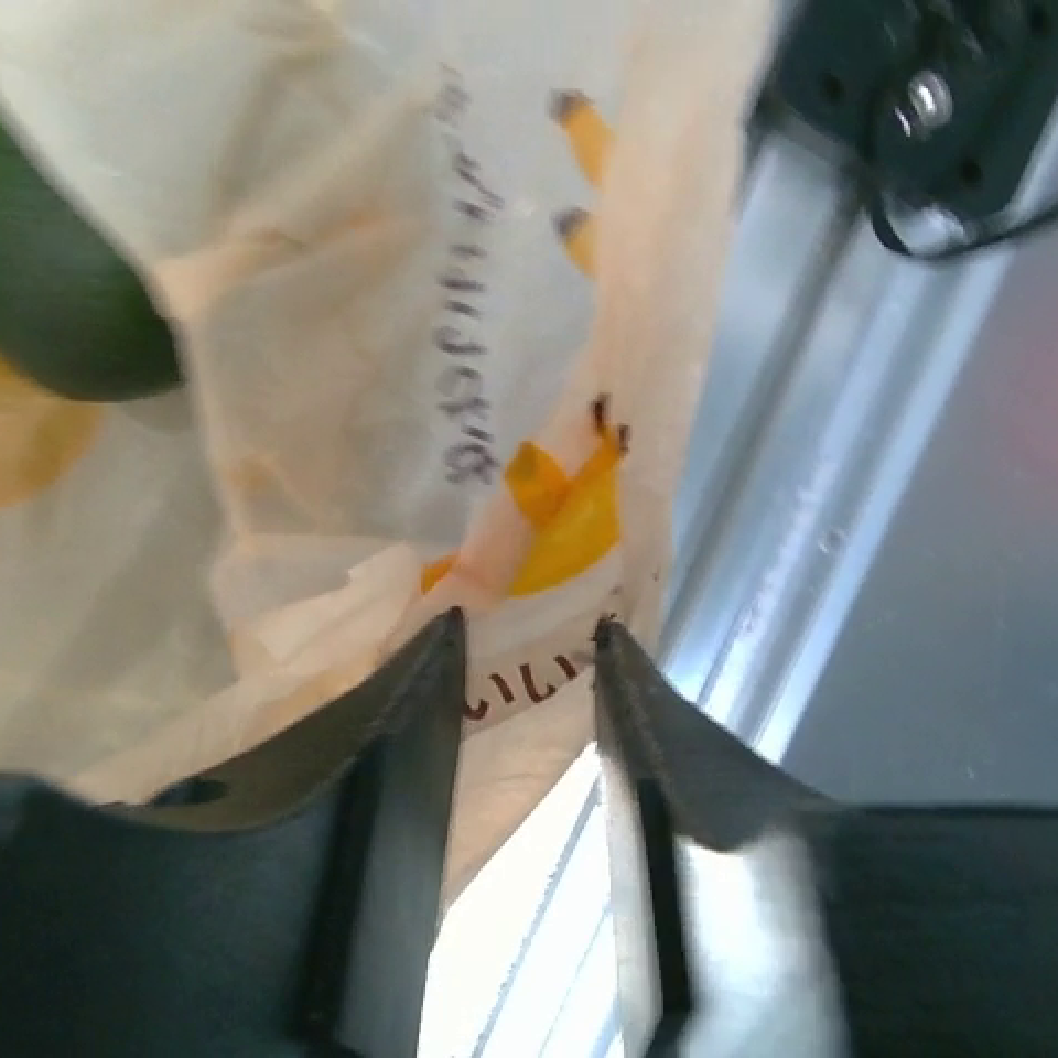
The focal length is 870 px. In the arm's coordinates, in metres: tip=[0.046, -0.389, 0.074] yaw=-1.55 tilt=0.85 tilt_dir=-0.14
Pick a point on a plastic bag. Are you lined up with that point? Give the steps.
Plastic bag: at (358, 199)
Spot straight below the gripper: (524, 631)
Error right in the picture ≈ -0.031 m
Error up in the picture ≈ 0.084 m
Picture right, in the arm's axes = (cos(yaw), sin(yaw)) = (cos(-1.55), sin(-1.55)) = (0.021, -1.000)
Picture up, in the arm's axes = (-sin(yaw), cos(yaw)) = (1.000, 0.021)
Move = error right × picture right + error up × picture up = -0.031 × (0.021, -1.000) + 0.084 × (1.000, 0.021) = (0.083, 0.033) m
Target = tip + move = (0.046, -0.389) + (0.083, 0.033) = (0.129, -0.356) m
Distance to move = √(0.083² + 0.033²) = 0.089 m
Lined up (within 0.02 m)? 0.089 ≥ 0.02, so no
